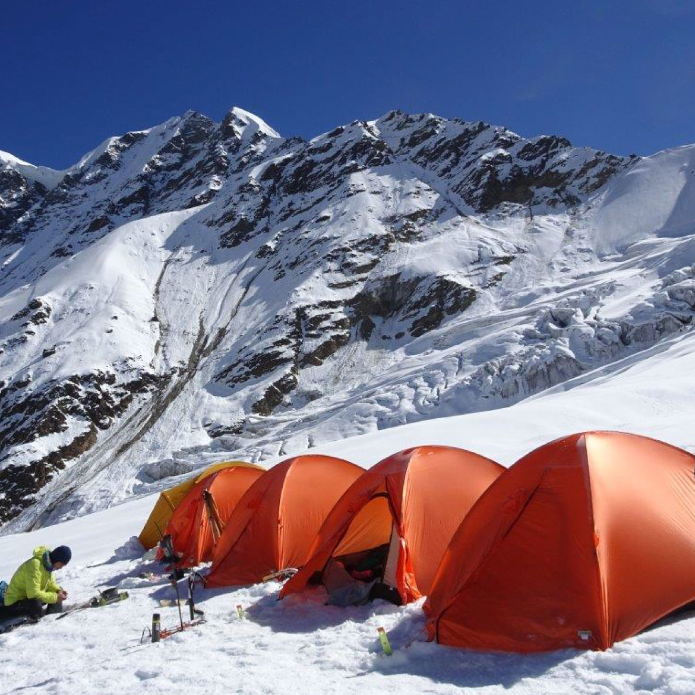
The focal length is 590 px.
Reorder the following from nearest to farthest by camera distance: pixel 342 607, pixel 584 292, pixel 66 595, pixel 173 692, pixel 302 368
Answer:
pixel 173 692
pixel 342 607
pixel 66 595
pixel 584 292
pixel 302 368

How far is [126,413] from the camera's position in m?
74.3

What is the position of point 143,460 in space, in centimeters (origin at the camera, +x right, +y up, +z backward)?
(-2052, -1133, -5920)

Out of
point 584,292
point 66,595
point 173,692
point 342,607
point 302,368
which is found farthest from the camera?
point 302,368

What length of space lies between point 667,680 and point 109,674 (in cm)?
518

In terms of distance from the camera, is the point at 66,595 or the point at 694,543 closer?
the point at 694,543

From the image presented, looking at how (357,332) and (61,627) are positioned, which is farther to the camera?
(357,332)

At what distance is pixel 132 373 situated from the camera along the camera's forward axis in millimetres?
78136

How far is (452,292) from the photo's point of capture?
2967 inches

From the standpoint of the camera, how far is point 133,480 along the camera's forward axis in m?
52.0

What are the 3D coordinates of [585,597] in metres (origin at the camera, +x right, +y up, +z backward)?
(2.18, -2.29, -5.36)

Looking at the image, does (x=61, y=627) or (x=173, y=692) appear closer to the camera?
(x=173, y=692)

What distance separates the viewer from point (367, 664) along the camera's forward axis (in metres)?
5.56

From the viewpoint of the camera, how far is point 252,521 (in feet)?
32.0

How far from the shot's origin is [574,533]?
5.65m

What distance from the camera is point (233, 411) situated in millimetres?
66697

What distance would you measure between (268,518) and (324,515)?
1.02 m

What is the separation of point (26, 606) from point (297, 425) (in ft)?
144

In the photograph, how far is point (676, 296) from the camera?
158 ft

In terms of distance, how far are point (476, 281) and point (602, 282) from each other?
751 inches

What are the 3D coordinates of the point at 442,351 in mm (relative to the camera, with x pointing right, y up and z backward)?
(9937, -420, -61687)

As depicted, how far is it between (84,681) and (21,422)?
77.1m

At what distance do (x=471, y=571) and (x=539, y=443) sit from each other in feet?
41.2
